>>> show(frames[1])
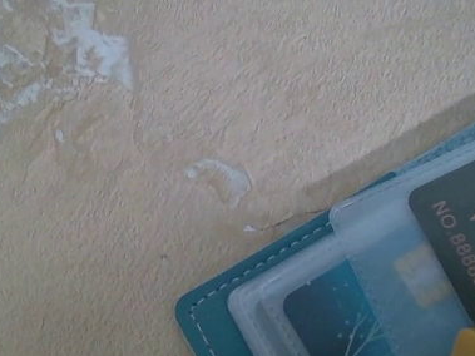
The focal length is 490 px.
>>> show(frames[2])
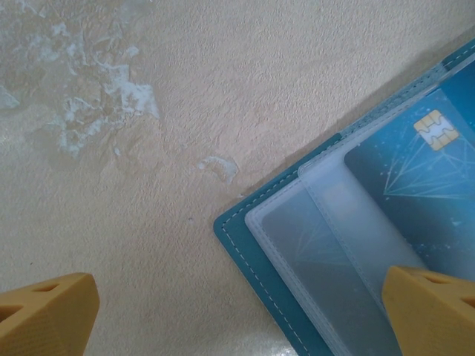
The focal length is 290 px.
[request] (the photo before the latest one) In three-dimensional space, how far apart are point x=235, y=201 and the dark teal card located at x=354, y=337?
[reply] About 3.8 cm
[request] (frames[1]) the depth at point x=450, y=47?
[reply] About 11.8 cm
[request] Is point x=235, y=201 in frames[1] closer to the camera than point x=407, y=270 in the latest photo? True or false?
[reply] False
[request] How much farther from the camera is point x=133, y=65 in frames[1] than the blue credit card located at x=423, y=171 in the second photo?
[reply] 2.1 cm
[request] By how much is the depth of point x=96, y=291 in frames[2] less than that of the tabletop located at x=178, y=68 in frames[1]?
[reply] 2.2 cm
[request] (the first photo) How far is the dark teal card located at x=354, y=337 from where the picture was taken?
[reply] About 10.0 cm
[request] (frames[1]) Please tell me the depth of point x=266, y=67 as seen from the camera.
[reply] About 11.7 cm
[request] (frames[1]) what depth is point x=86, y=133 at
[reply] About 11.6 cm
